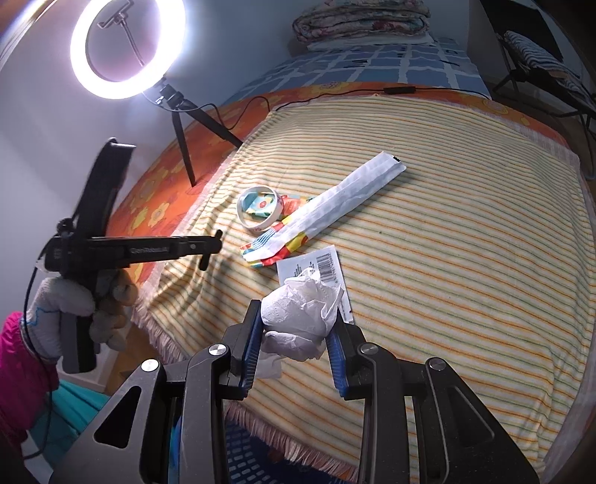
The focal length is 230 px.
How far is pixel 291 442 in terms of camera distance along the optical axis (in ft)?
0.455

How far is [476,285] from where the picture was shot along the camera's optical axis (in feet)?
0.480

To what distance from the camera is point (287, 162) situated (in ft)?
1.017

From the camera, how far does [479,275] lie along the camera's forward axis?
0.488ft

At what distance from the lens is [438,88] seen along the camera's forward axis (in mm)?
327

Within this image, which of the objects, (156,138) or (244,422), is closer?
(244,422)

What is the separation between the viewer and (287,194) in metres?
0.270

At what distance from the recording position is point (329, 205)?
0.736ft

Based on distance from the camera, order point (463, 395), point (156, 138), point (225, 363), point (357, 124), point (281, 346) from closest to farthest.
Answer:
point (463, 395) < point (225, 363) < point (281, 346) < point (357, 124) < point (156, 138)

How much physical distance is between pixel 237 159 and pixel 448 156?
1.054 feet

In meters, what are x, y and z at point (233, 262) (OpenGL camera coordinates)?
(-0.066, -0.017, -0.249)

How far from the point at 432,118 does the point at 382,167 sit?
158 millimetres

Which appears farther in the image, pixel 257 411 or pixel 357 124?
pixel 357 124

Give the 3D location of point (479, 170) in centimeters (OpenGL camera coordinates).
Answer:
(22.0, 9.1, -19.3)

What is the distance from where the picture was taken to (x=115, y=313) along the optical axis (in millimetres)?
151

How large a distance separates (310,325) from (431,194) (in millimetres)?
195

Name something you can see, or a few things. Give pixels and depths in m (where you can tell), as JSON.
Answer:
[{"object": "blue slotted basket", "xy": [246, 465]}, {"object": "crumpled white tissue", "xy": [300, 315], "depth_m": 0.096}, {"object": "striped blanket", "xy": [466, 261], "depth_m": 0.160}]

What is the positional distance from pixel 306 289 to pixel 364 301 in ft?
0.311
